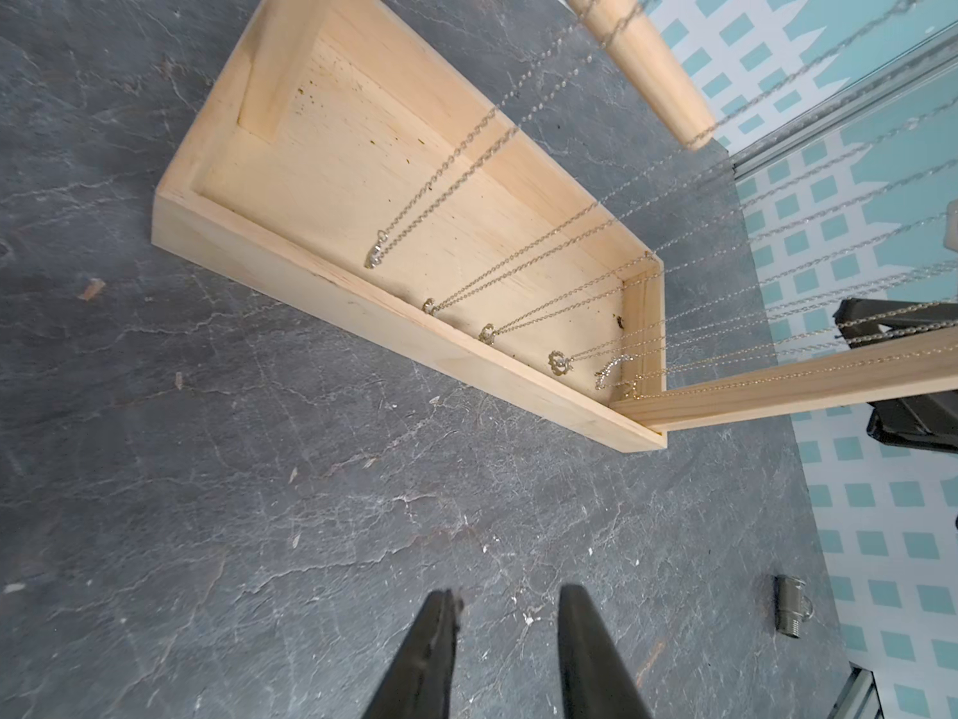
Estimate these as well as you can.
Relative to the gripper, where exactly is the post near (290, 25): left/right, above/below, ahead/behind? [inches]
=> left 3.1, up 4.9, forward 5.4
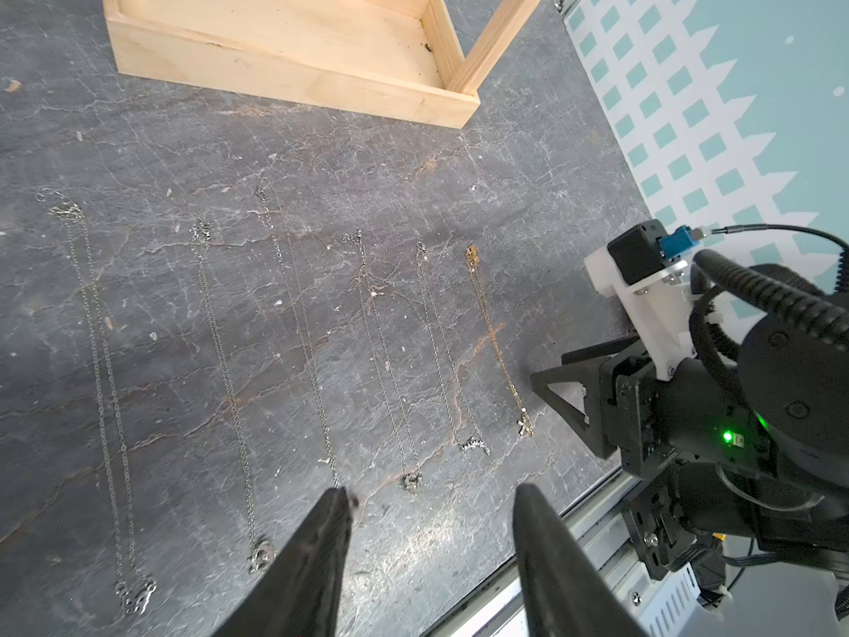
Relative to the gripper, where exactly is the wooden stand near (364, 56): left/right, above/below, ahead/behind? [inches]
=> left 2.4, up 5.5, forward 14.4
